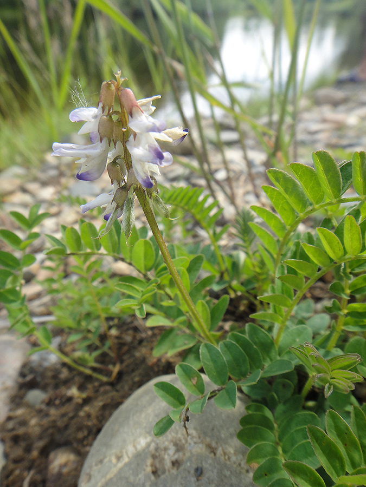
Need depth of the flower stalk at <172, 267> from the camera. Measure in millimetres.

139 millimetres

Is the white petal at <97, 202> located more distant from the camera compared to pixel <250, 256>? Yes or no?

no

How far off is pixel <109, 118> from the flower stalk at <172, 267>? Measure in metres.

0.046 metres

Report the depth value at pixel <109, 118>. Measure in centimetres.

12.9 centimetres

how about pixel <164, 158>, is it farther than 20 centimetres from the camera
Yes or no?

no

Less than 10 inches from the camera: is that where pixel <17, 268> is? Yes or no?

yes

